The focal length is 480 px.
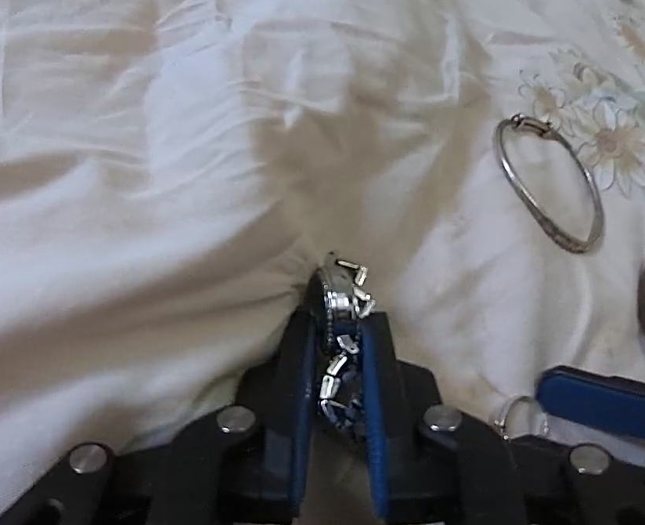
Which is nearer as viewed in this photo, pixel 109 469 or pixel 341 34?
pixel 109 469

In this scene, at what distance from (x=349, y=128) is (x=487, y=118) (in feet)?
0.280

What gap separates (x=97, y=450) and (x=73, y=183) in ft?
0.196

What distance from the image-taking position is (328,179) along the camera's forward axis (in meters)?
0.128

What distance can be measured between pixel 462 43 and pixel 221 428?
192 millimetres

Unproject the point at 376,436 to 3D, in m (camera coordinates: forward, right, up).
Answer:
(0.081, 0.009, -0.031)

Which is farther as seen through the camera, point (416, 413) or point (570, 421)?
point (570, 421)

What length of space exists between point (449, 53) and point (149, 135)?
13.7 cm

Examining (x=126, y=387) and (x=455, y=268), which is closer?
(x=126, y=387)

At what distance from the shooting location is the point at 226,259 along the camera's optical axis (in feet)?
0.332

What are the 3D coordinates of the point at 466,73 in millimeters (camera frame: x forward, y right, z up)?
(187, 62, 80)

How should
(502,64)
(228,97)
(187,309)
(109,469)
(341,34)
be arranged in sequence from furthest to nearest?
(502,64) > (341,34) > (228,97) > (187,309) > (109,469)

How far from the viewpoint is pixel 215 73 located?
0.126 m

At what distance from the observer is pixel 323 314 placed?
0.373ft

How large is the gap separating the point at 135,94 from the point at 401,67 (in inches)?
3.58

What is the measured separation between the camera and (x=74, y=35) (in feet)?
0.419

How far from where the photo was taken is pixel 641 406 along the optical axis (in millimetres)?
123

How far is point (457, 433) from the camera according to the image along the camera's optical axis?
0.078 meters

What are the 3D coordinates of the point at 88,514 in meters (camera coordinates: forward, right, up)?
(0.059, -0.035, -0.039)

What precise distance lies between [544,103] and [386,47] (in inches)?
4.56

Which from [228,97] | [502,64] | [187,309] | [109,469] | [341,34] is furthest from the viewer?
[502,64]

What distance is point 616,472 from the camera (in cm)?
6.4

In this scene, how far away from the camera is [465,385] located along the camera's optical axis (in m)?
0.135
